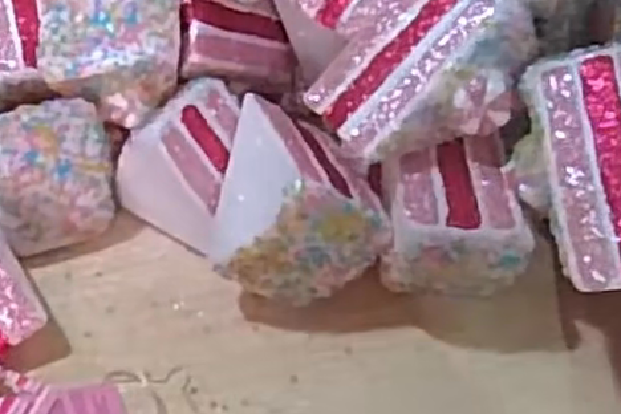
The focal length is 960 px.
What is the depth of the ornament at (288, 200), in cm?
42.6
